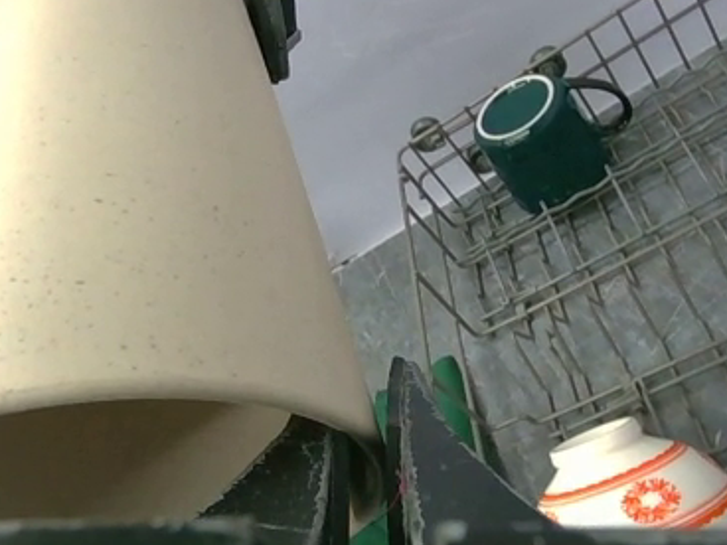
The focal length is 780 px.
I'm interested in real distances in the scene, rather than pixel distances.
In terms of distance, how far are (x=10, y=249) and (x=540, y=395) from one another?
48.9 cm

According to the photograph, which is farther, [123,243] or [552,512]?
[552,512]

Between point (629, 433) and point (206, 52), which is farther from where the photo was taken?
point (629, 433)

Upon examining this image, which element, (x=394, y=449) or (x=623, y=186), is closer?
(x=394, y=449)

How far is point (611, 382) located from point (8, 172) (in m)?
0.47

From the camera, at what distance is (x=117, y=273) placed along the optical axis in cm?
10.2

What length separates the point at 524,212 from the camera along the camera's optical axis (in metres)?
0.68

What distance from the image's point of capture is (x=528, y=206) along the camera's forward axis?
0.65 meters

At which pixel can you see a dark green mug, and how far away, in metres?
[546,139], 0.595 metres

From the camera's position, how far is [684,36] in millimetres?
671

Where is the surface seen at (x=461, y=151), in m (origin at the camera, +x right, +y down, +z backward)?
(0.091, -0.112, -0.712)

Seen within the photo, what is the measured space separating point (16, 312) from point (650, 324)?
1.620 ft

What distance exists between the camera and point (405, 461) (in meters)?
0.10

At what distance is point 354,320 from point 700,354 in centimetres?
33.3

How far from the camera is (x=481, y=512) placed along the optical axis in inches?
3.10

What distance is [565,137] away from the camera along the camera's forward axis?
1.969 feet

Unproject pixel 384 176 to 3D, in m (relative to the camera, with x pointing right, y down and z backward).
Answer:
(0.023, -0.102, -0.822)

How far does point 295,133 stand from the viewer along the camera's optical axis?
2.564ft
